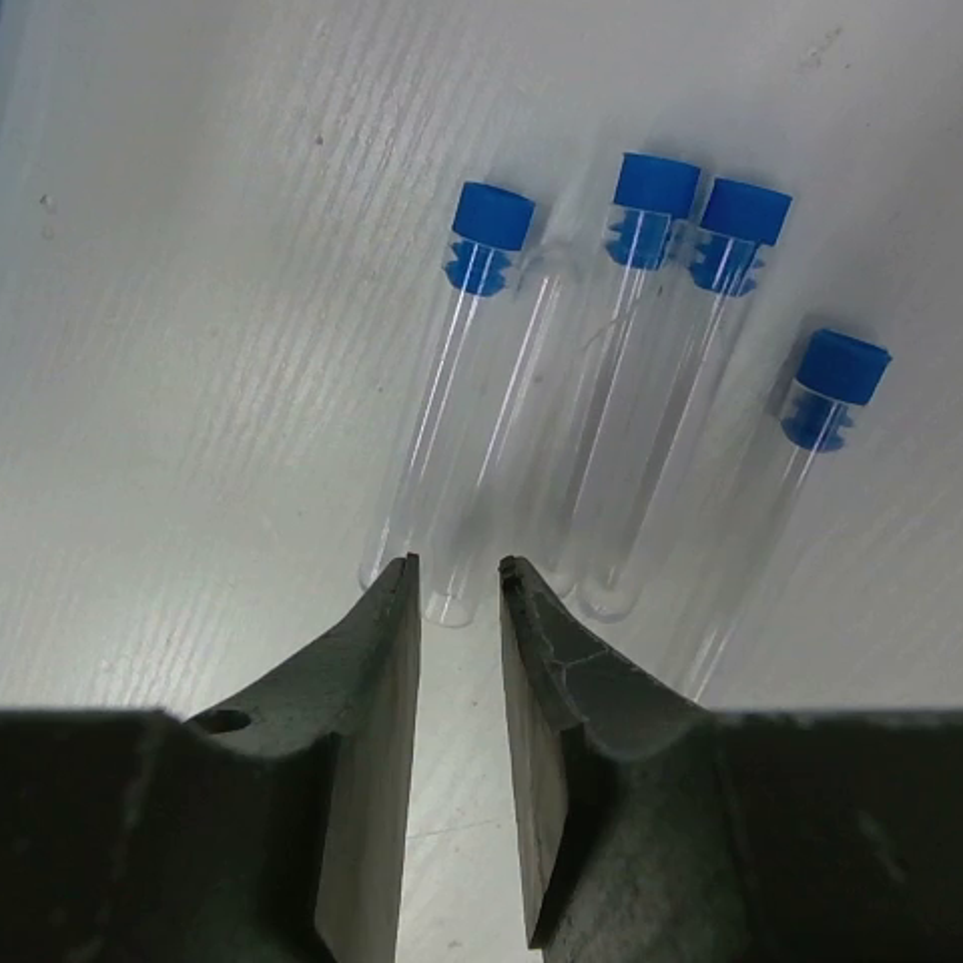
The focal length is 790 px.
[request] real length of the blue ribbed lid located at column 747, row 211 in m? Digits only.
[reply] 0.012
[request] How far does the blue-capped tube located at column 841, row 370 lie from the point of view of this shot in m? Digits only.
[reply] 0.129
